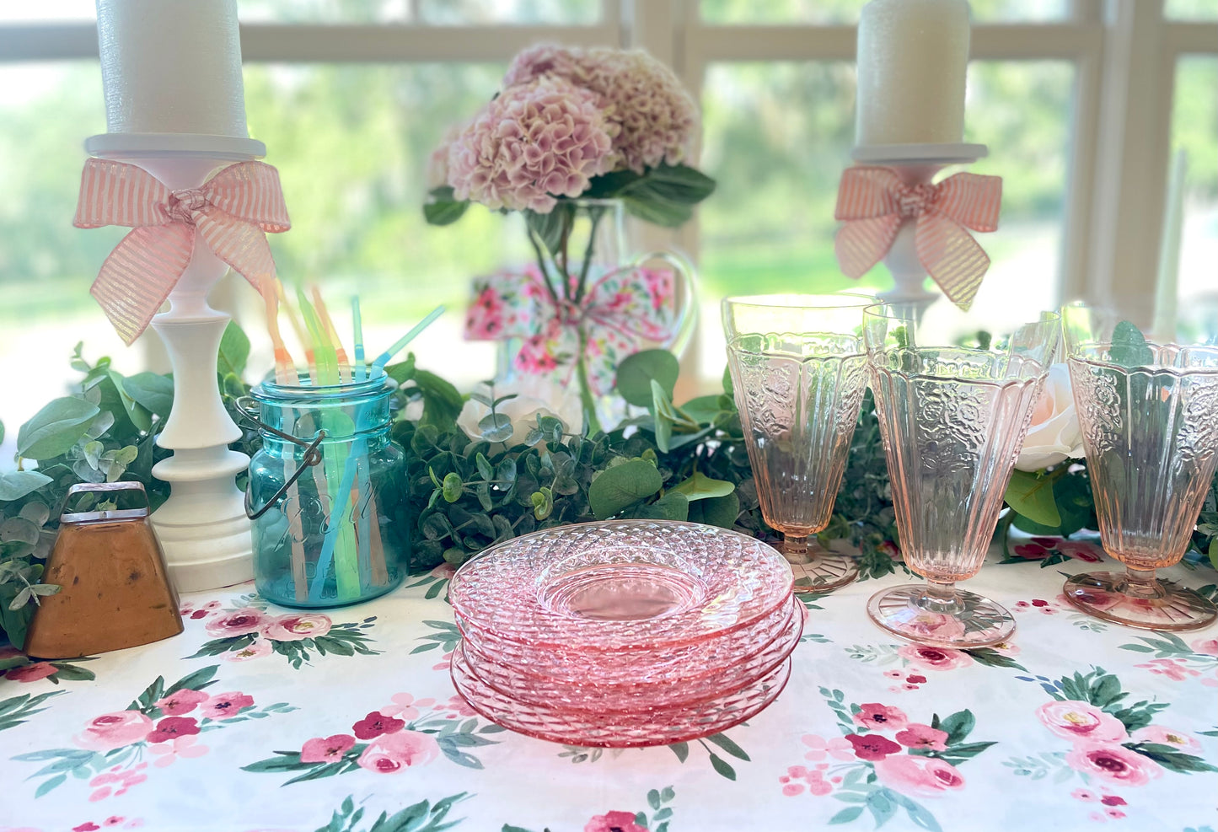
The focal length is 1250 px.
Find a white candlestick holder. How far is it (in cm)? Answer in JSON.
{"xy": [199, 404], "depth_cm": 70.3}
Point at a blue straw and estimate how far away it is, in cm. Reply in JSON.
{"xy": [352, 458], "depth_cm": 65.6}
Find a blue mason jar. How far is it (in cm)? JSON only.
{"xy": [325, 493], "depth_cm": 64.8}
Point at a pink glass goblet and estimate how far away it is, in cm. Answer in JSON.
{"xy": [949, 458], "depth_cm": 61.5}
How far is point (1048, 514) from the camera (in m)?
0.706
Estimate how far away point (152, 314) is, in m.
0.676
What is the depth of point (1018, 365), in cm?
62.0
